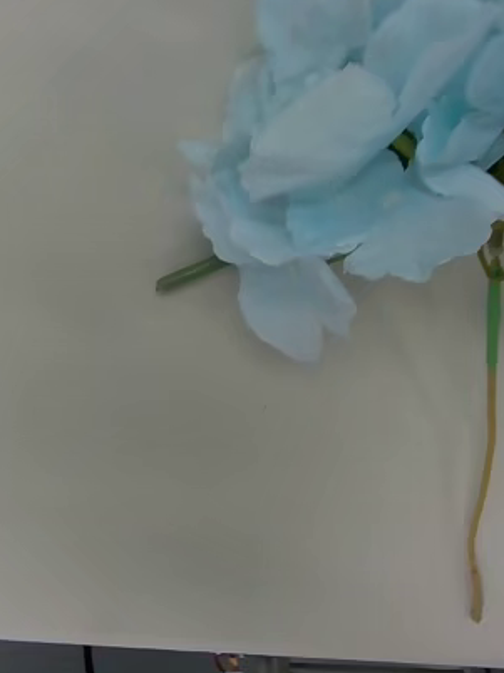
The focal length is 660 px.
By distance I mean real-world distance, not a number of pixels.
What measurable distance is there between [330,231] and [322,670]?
1.716 feet

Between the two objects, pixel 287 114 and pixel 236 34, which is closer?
pixel 287 114

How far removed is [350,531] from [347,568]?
21 mm

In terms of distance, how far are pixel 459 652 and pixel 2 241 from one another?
11.81 inches

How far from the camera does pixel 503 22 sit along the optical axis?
13.1 centimetres

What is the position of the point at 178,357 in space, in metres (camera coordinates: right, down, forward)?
(-0.029, 0.008, 0.255)

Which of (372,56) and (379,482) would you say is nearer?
(372,56)

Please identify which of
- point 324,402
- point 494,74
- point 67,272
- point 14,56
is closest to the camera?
point 494,74

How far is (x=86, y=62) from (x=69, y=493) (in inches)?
6.64

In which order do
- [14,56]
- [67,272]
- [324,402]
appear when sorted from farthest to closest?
[324,402]
[67,272]
[14,56]

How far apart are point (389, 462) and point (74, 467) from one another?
13.4cm

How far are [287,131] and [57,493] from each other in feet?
0.641

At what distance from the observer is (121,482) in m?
0.274

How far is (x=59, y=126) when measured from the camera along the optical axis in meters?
0.214

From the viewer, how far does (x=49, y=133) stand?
21.5cm

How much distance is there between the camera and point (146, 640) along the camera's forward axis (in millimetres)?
310

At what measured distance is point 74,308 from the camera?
241 mm

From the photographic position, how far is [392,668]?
0.578 metres

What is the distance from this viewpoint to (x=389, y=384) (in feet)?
0.902

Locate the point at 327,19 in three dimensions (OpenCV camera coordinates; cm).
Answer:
(1.8, -7.7, 15.5)

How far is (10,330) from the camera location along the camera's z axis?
24.0 cm

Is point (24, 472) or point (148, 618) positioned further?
point (148, 618)

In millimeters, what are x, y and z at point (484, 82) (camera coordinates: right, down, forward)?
(47, -51, 132)
